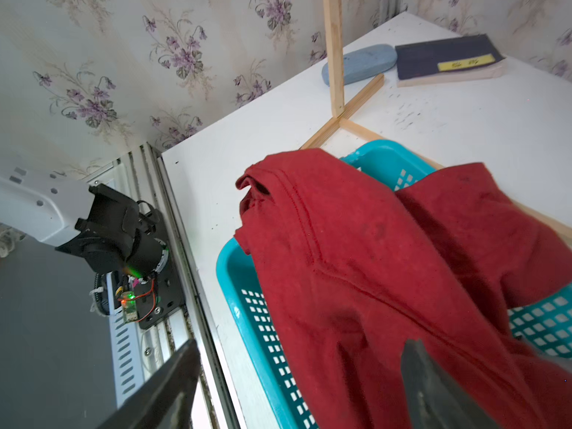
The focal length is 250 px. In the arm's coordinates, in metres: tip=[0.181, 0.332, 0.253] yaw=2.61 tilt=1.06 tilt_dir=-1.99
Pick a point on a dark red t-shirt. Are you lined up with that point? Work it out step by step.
Dark red t-shirt: pixel (362, 260)
Going straight down, the gripper lands at: (326, 370)
Offset right in the picture: about 0.032 m
Offset up in the picture: about 0.060 m
Picture right, in the arm's axes = (cos(yaw), sin(yaw)) = (cos(2.61), sin(2.61)) = (-0.862, 0.507)
Picture up, in the arm's axes = (-sin(yaw), cos(yaw)) = (-0.507, -0.862)
Move = offset right * picture right + offset up * picture up = 0.032 * (-0.862, 0.507) + 0.060 * (-0.507, -0.862) = (-0.058, -0.035) m
Target = tip + move = (0.181, 0.332) + (-0.058, -0.035) = (0.123, 0.297) m
Distance to move = sqrt((-0.058)^2 + (-0.035)^2) = 0.068 m
Lined up (within 0.02 m)? 0.068 >= 0.02, so no
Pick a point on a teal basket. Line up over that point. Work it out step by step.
Teal basket: pixel (246, 298)
Going straight down, the gripper lands at: (326, 370)
Offset right in the picture: about -0.089 m
Offset up in the picture: about 0.066 m
Picture right, in the arm's axes = (cos(yaw), sin(yaw)) = (cos(2.61), sin(2.61)) = (-0.862, 0.507)
Picture up, in the arm's axes = (-sin(yaw), cos(yaw)) = (-0.507, -0.862)
Move = offset right * picture right + offset up * picture up = -0.089 * (-0.862, 0.507) + 0.066 * (-0.507, -0.862) = (0.043, -0.102) m
Target = tip + move = (0.181, 0.332) + (0.043, -0.102) = (0.224, 0.230) m
Distance to move = sqrt(0.043^2 + (-0.102)^2) = 0.111 m
Lined up already (within 0.02 m)? 0.111 >= 0.02, so no
